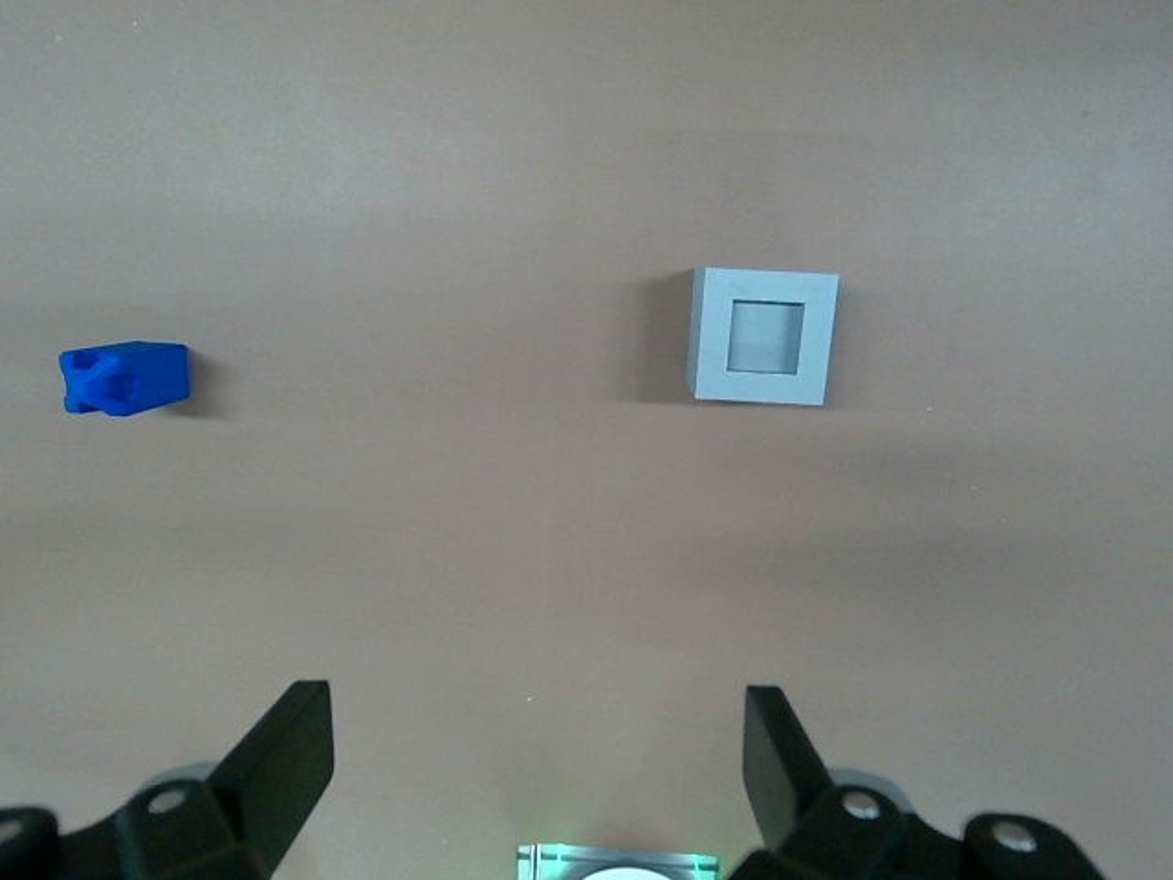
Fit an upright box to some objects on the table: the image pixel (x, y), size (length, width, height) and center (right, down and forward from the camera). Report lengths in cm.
1. blue plastic block: [129, 378], [5.1, 5.1, 8.8], [-34.9, -5.0, 54.5] cm

